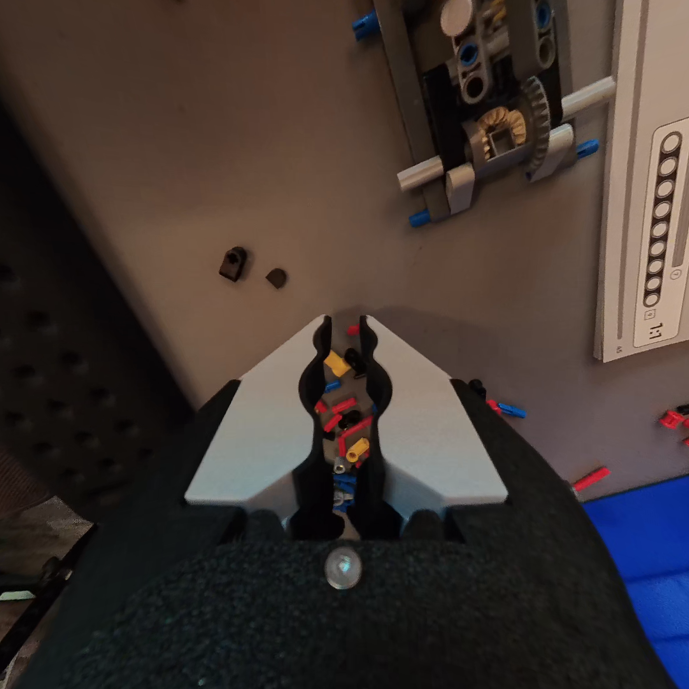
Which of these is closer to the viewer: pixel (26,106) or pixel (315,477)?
When pixel (26,106) and pixel (315,477) are compared by distance to the camera, the closer is pixel (315,477).

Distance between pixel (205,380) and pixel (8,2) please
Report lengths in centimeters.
Pixel (8,2) lies at a distance from pixel (205,380) of about 16.0 cm.

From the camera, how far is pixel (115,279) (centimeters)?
Measured from the camera, pixel (115,279) is 15.8 cm away.

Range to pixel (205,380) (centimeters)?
In this image, the depth of pixel (205,380) is roughly 18.3 cm.

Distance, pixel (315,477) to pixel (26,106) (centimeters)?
The direct distance between pixel (315,477) and pixel (26,106) works out to 18.0 cm.

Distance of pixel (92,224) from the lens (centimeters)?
In this image, the depth of pixel (92,224) is roughly 14.7 cm.

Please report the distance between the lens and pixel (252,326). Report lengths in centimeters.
In camera coordinates, pixel (252,326) has a depth of 16.6 cm.

